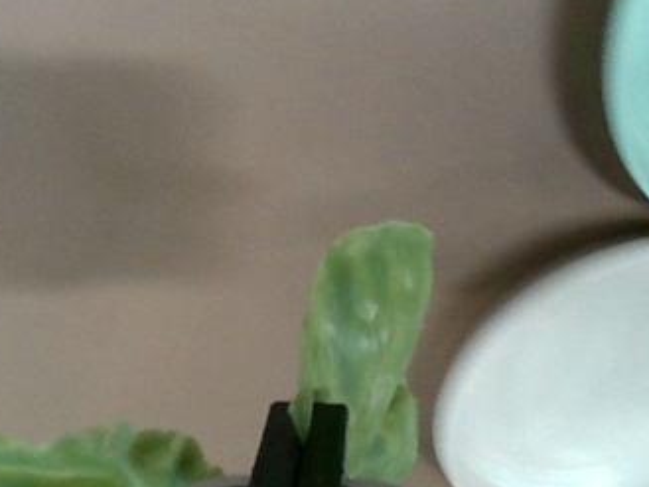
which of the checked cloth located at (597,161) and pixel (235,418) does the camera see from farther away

checked cloth not found

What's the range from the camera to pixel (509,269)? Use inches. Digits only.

14

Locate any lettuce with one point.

(365,344)

